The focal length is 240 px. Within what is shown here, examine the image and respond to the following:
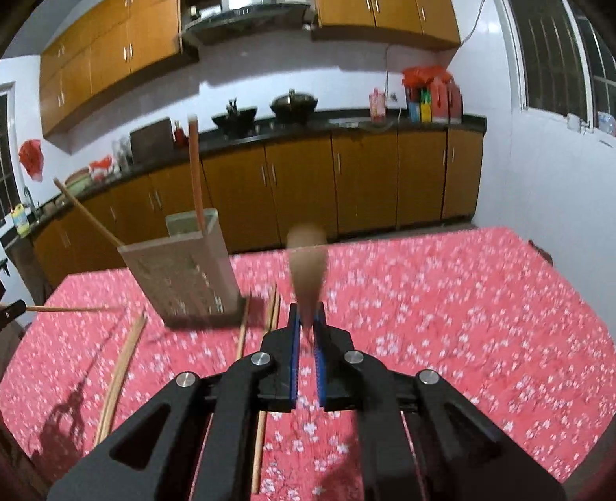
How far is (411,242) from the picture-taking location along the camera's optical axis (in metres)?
0.436

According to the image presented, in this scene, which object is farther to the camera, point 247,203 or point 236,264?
point 247,203

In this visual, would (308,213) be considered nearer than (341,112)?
Yes

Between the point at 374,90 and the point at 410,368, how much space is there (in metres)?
1.909

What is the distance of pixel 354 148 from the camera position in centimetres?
129.8

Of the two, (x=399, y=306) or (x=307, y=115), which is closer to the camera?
(x=399, y=306)

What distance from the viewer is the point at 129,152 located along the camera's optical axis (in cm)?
153.3

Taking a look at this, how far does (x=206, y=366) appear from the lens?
250 millimetres

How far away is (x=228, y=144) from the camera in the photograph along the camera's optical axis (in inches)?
48.07

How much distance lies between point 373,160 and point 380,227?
46.3 centimetres

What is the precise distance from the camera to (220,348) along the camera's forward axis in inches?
10.81

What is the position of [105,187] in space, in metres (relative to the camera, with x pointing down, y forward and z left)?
(-0.429, 1.190, 1.388)

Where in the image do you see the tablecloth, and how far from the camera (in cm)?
(464,309), 27.9 cm

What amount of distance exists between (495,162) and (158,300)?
1925 millimetres

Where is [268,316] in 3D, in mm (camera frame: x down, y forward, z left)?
(89, 315, 53)

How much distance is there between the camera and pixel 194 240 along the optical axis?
0.758ft

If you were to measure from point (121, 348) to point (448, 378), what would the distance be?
0.436m

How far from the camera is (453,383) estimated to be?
0.637 ft
